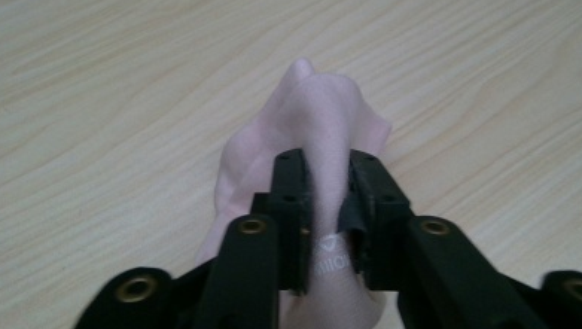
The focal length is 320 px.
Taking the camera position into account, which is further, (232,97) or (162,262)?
(232,97)

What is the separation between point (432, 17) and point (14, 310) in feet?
0.91

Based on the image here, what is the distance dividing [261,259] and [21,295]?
0.16 meters

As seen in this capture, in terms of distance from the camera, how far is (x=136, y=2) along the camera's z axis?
0.21 m

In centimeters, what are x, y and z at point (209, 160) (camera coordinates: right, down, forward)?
(-4.4, -0.2, 17.4)

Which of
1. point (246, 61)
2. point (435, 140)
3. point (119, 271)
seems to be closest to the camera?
point (119, 271)

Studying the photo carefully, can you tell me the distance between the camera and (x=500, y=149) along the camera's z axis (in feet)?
0.57

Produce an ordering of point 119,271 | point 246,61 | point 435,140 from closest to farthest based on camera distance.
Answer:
1. point 119,271
2. point 435,140
3. point 246,61

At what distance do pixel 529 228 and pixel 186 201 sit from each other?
0.17 metres

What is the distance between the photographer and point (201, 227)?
0.16m

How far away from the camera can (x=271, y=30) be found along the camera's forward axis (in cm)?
20.5

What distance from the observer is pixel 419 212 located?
16.2 cm

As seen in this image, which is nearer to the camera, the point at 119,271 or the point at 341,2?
the point at 119,271

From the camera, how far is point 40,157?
0.579ft

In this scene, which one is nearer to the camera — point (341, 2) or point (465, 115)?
point (465, 115)

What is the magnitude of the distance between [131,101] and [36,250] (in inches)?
3.52

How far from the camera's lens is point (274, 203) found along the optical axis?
0.247 feet

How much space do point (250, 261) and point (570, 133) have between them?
0.20 m

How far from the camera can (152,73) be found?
194 millimetres

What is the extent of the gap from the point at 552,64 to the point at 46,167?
0.30m

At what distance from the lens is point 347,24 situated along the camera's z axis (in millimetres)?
206

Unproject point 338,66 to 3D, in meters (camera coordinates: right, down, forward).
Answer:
(0.029, -0.059, 0.194)

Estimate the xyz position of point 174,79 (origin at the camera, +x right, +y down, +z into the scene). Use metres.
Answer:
(-0.069, -0.051, 0.193)
